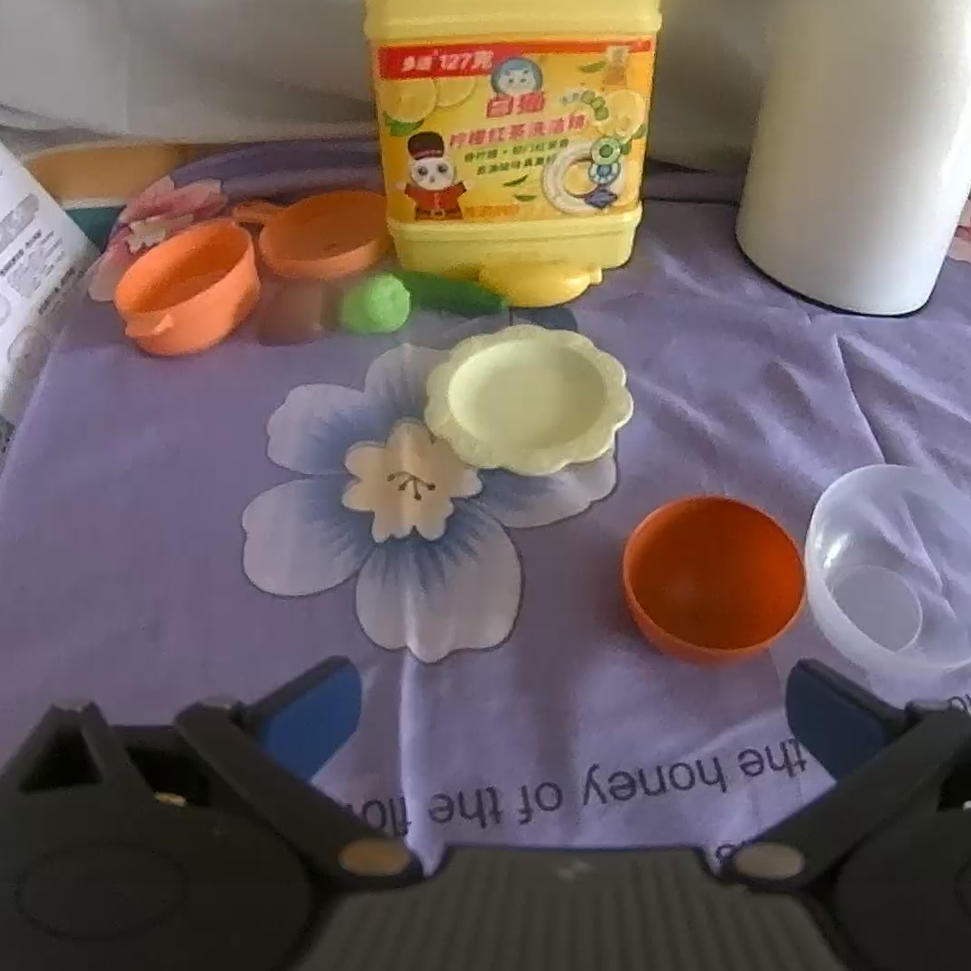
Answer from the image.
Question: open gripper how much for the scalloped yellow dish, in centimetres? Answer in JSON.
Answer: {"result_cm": 10.1}

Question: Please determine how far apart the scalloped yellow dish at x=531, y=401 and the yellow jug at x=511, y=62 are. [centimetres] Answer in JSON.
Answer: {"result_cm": 17.3}

